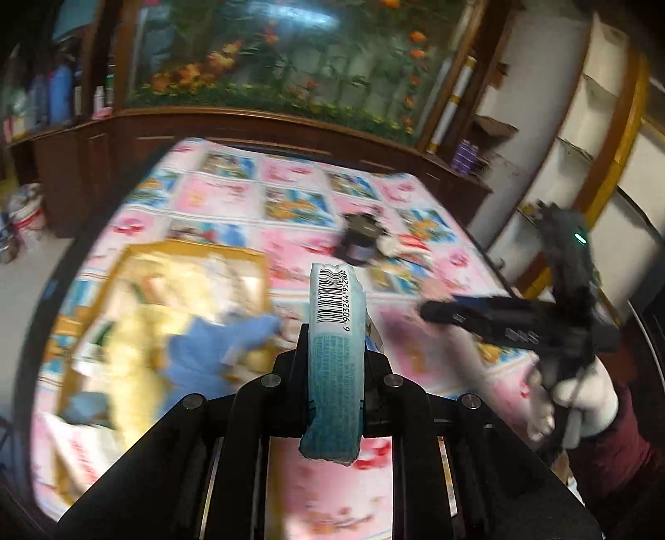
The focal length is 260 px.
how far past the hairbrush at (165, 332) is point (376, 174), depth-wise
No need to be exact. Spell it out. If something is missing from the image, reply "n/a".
n/a
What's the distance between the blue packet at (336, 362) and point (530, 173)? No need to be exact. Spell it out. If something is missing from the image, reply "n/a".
one thousand seven hundred eighty-four millimetres
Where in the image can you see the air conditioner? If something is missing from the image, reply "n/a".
n/a
